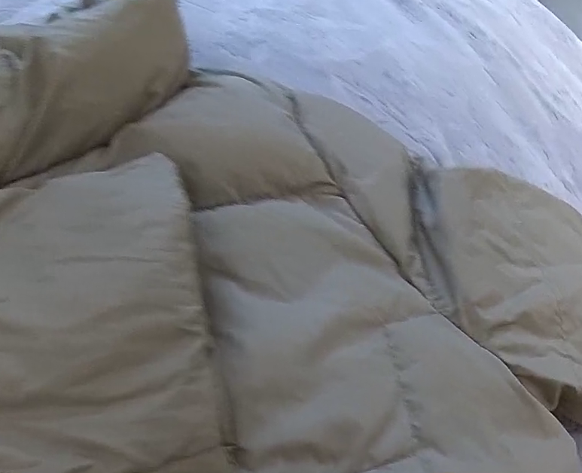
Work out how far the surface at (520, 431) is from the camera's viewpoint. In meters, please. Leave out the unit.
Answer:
0.164
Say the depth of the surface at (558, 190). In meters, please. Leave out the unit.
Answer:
0.367
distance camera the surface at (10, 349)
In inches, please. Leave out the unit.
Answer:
5.4
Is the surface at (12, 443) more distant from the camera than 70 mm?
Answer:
yes
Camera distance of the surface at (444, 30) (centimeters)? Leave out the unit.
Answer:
50.2
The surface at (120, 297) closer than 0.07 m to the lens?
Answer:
no
